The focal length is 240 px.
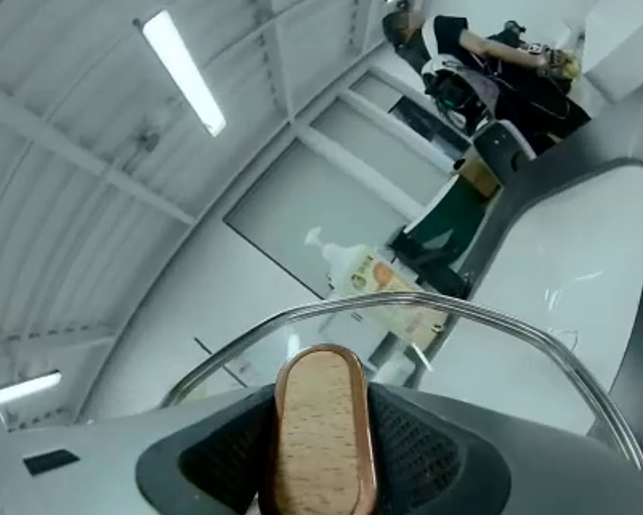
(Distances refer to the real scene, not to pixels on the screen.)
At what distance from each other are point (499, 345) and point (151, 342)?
3.766m

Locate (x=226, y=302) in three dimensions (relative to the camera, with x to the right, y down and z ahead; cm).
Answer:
(-120.1, 56.3, 292.8)

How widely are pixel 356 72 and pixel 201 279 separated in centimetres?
399.1

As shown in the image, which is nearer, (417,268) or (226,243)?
(417,268)

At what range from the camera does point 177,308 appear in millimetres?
2902

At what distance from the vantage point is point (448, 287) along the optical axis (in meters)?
0.439

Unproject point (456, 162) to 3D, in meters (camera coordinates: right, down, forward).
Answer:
(1.749, -1.252, 2.828)

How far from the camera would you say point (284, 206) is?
3.260 metres

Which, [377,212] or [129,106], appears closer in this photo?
[129,106]

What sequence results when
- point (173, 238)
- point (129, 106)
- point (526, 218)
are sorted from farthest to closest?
1. point (173, 238)
2. point (129, 106)
3. point (526, 218)

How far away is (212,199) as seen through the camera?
2.935 m

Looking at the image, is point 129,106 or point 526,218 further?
point 129,106

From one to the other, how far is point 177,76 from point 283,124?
1967mm

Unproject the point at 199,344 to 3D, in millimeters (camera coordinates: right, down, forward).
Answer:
(-1572, 1101, 2818)

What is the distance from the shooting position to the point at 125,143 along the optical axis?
159.5cm

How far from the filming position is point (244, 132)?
9.452 feet

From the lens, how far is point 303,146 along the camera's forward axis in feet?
11.238

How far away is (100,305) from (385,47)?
5.966m

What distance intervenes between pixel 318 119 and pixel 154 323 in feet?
12.429

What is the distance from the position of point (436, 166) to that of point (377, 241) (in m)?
1.539

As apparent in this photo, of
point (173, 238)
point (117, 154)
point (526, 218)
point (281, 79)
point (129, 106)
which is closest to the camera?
point (526, 218)

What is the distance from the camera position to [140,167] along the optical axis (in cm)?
189.0

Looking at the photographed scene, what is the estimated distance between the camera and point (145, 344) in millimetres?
2814
